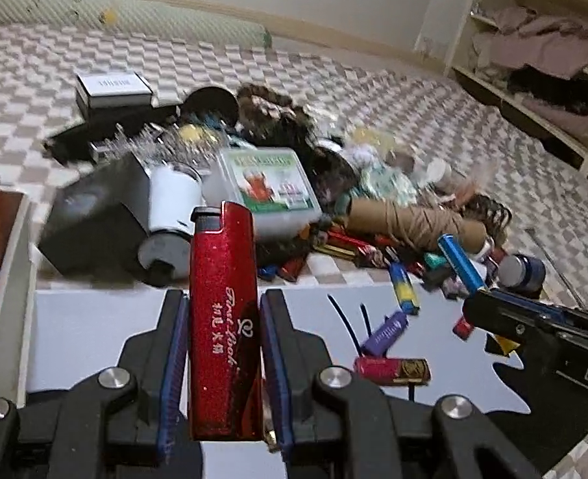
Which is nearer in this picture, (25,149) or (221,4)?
(25,149)

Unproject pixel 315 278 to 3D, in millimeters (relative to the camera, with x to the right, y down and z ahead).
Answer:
(24, 44, 448)

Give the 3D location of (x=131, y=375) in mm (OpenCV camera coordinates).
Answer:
(-34, 30, 78)

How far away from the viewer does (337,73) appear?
1148 mm

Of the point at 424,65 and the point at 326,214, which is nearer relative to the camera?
the point at 326,214

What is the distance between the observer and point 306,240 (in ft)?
1.527

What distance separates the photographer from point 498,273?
1.637 feet

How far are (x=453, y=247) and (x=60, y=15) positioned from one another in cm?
114.9

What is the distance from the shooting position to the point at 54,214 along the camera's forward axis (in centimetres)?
33.2

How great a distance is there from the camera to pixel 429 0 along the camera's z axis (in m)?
1.371

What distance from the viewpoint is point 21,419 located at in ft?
0.209

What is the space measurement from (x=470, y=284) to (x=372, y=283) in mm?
265

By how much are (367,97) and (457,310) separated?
0.755 m

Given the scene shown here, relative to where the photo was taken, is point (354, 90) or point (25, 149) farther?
point (354, 90)

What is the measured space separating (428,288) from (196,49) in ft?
2.850

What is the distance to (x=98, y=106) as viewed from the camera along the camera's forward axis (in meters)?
0.546

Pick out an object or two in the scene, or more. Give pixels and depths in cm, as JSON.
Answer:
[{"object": "white box", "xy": [6, 295], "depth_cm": 17.3}, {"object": "red lighter", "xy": [223, 321], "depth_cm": 11.6}]

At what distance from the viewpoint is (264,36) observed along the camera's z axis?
1.168 meters
